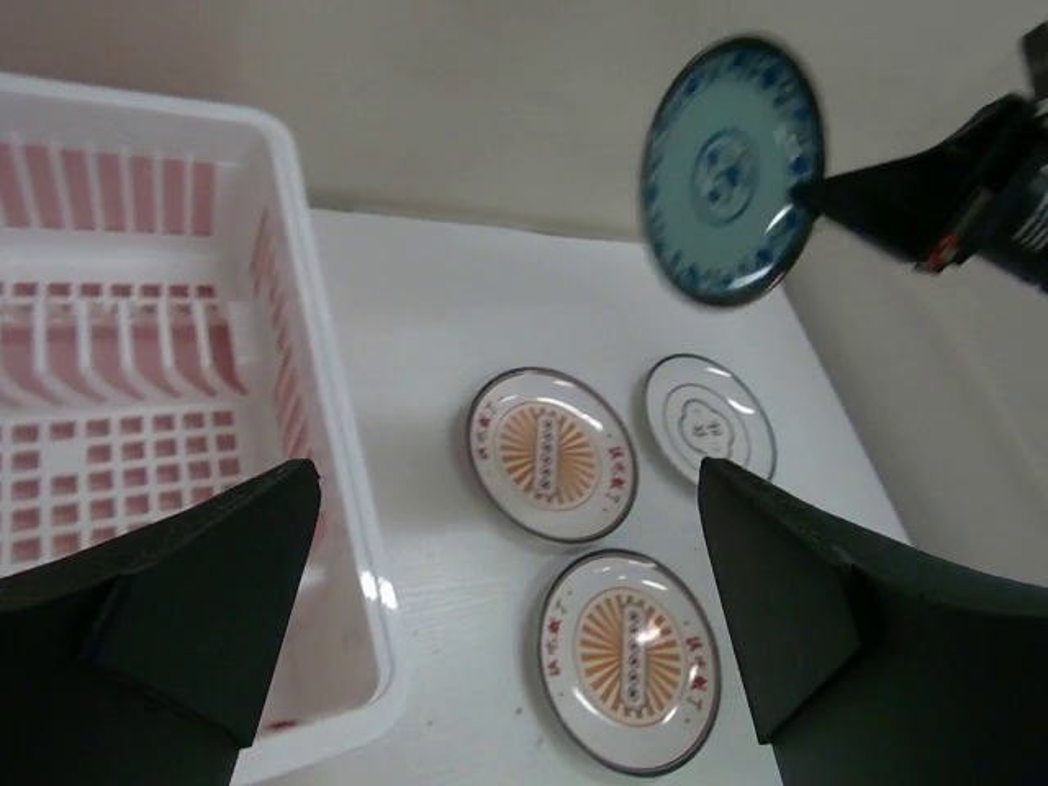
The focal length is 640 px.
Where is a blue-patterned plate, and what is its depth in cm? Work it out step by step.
Location: (737, 126)
Edge pixels: (704, 301), (758, 40)
Size in pixels = sqrt((758 - 704)**2 + (301 - 40)**2) = 267 px
Real size ~ 14.2 cm
Depth = focal length * real size / size in pixels = 640 * 14.2 / 267 = 34.0 cm
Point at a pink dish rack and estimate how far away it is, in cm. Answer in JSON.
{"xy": [172, 364], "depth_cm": 44.9}
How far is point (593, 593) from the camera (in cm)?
55.3
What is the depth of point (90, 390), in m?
0.44
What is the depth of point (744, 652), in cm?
11.7
